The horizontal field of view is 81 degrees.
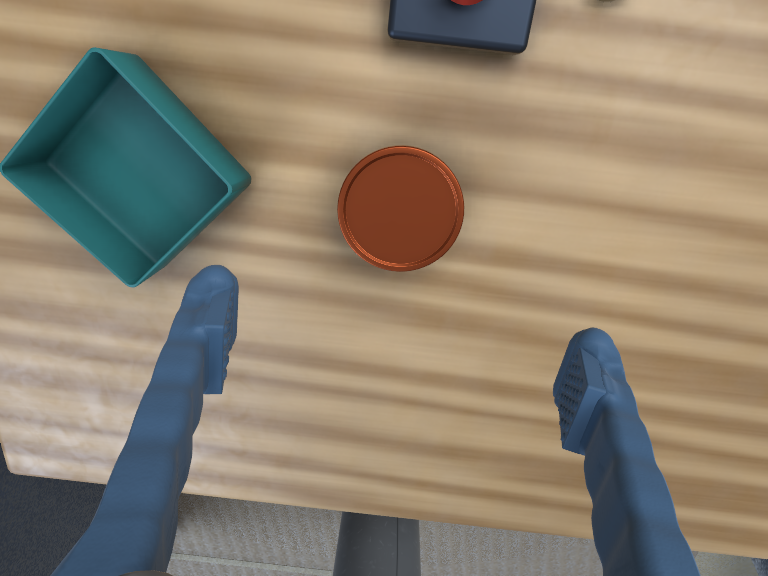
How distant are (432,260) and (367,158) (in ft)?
0.328

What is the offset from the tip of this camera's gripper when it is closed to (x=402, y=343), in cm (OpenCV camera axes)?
(1.3, 4.1, 30.0)

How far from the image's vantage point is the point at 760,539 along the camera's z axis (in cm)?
56.2

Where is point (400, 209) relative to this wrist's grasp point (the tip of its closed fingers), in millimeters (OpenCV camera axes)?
(7, -82, 194)

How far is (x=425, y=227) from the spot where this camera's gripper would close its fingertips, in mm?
212

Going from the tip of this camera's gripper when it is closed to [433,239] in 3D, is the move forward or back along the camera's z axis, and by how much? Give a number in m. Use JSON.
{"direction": "forward", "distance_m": 0.203}

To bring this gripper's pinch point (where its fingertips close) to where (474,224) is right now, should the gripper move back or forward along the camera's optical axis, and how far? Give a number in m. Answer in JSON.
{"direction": "forward", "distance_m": 0.248}

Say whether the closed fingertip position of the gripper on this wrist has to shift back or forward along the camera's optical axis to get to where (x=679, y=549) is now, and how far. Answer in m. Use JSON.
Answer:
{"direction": "back", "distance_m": 0.088}

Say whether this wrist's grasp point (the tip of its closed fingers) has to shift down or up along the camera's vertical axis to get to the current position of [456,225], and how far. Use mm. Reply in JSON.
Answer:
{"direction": "up", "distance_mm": 69}

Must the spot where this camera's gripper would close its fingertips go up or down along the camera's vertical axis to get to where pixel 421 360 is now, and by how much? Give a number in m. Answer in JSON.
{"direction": "down", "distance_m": 0.061}

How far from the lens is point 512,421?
50.9 cm

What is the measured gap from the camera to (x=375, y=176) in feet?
1.184

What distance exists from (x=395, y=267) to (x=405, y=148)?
99 millimetres

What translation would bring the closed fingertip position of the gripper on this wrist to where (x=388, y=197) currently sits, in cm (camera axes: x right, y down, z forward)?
(-0.3, -9.1, 19.1)

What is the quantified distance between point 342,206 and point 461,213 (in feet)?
0.320

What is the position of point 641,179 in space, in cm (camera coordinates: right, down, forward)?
(23.0, -9.7, 40.2)

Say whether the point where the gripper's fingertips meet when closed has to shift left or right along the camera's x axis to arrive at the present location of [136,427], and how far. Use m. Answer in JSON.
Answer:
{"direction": "left", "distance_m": 0.059}

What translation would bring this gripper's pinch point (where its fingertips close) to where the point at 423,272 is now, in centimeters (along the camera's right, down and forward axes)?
(3.2, -3.2, 26.9)

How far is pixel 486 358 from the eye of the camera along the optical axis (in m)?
0.479

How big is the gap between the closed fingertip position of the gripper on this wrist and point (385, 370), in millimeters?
322
